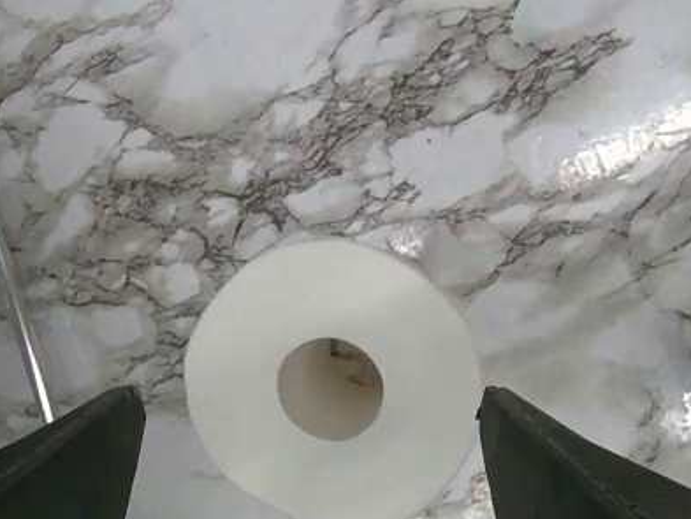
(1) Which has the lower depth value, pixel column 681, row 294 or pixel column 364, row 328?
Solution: pixel column 364, row 328
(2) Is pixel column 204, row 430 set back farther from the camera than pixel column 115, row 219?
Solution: Nope.
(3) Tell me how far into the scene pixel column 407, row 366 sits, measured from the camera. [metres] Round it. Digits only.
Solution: 0.24
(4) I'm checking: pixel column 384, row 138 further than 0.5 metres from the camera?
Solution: Nope.
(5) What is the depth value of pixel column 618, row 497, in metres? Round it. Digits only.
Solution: 0.08
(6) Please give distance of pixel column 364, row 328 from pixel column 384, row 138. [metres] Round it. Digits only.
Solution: 0.15
